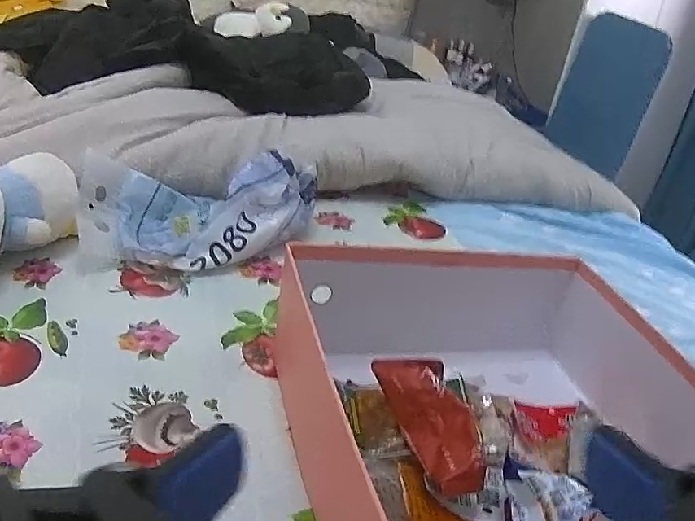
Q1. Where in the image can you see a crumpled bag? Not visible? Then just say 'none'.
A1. (206, 221)

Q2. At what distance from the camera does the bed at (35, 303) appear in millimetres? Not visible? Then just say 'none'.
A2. 519

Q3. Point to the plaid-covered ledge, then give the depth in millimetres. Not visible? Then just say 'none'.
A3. none

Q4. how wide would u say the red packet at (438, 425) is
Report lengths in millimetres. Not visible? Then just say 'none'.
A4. 53

